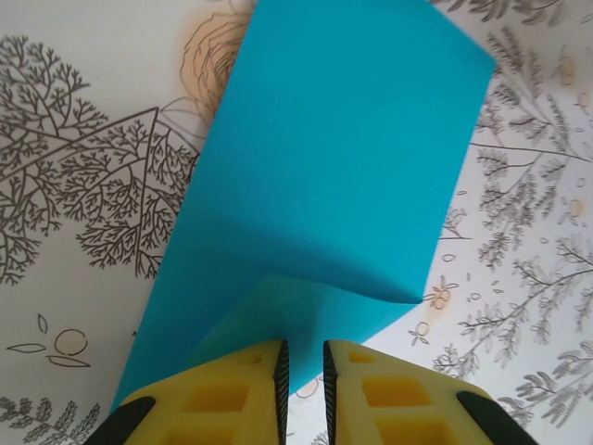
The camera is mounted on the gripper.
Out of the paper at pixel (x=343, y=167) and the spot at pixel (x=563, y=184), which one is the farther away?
the spot at pixel (x=563, y=184)

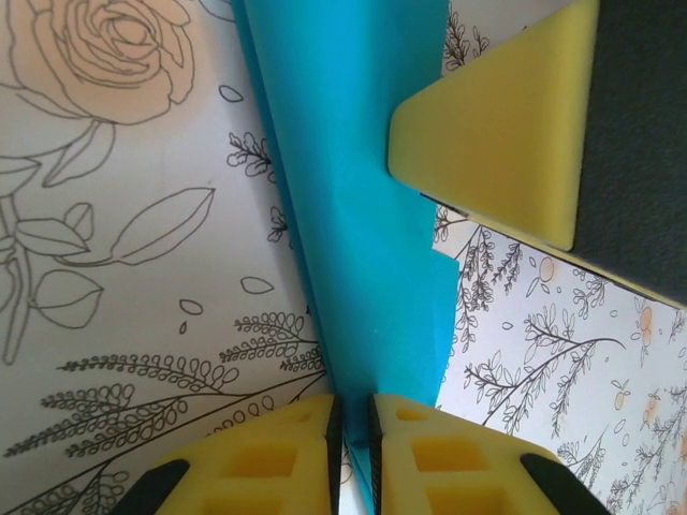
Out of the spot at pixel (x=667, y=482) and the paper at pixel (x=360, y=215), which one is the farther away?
the spot at pixel (x=667, y=482)

